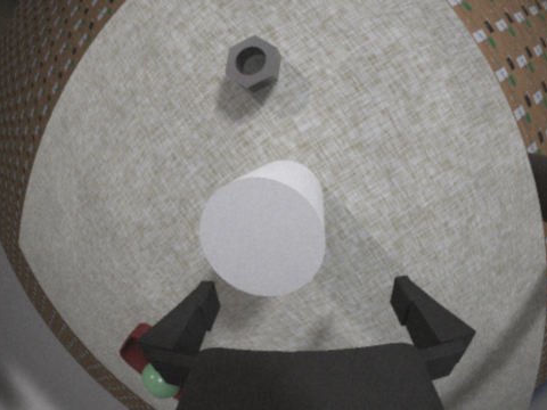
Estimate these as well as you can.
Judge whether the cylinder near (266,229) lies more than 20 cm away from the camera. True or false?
False.
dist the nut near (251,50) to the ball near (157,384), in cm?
Roughly 35.1 cm.
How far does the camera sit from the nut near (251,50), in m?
Roughly 0.136 m.
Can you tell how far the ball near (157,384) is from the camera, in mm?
Roughly 213 mm.
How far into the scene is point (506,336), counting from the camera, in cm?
Roughly 16.4 cm.
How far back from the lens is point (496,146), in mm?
Roughly 124 mm.
